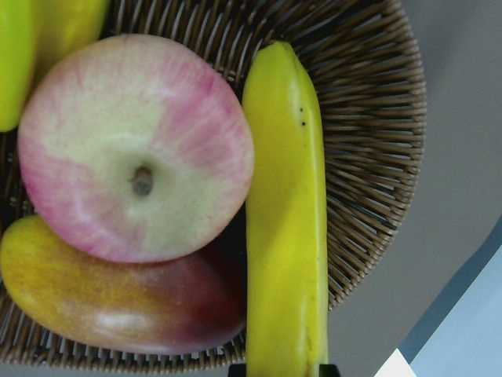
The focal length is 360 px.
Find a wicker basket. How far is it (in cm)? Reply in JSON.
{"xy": [356, 47], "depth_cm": 15.8}
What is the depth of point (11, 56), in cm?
10.6
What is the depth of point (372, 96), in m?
0.170
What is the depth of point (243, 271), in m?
0.162
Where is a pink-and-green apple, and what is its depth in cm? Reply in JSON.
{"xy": [135, 141], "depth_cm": 11.0}
